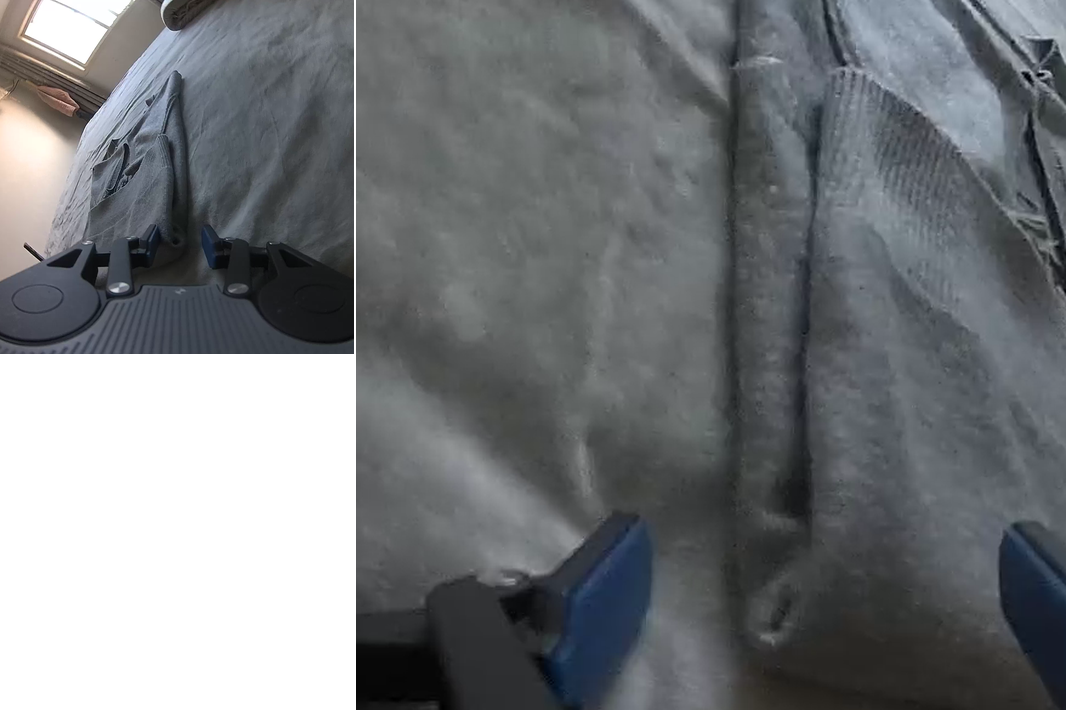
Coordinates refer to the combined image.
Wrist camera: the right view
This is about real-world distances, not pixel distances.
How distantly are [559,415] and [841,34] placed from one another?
0.168m

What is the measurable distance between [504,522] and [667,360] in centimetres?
5.2

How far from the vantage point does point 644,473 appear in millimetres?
158

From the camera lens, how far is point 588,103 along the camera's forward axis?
0.183 meters

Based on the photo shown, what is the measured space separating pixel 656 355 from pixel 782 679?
6.5 cm

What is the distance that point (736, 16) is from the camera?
242mm

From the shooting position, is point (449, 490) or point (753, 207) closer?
point (449, 490)

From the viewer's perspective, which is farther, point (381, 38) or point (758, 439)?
point (758, 439)

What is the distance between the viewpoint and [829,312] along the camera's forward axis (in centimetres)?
18.9

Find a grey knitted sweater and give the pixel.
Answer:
(898, 320)

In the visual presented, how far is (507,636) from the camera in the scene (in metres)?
0.088

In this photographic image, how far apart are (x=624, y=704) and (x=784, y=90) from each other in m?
0.154

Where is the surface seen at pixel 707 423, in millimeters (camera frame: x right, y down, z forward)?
(-1, 13, 174)

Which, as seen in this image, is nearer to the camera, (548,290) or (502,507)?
(502,507)

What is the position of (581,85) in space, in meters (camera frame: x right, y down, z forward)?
(-0.028, -0.056, 0.183)

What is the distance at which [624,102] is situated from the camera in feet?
0.628

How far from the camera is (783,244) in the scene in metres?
0.202

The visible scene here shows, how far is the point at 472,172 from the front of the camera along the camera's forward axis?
0.155 metres
